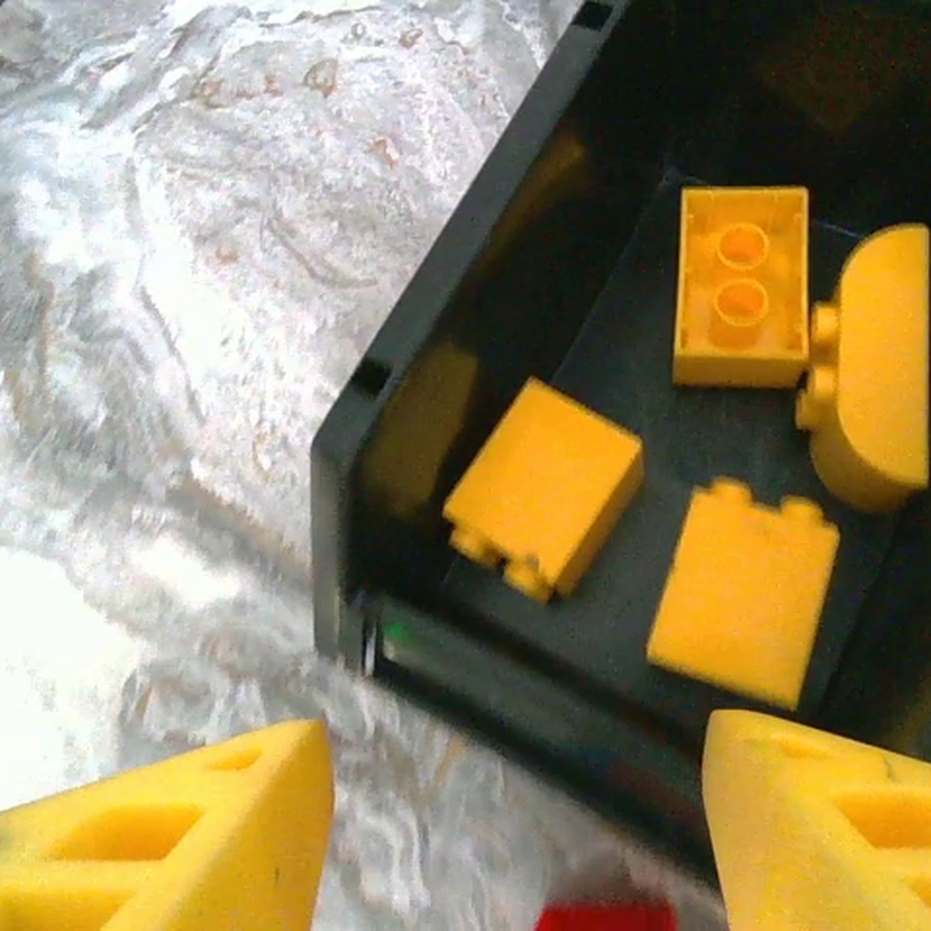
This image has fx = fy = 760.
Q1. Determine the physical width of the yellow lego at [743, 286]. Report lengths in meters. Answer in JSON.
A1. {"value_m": 0.031}

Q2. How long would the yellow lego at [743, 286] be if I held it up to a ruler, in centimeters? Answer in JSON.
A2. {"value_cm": 5.1}

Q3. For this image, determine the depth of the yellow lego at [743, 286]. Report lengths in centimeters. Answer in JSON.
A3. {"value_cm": 19.0}

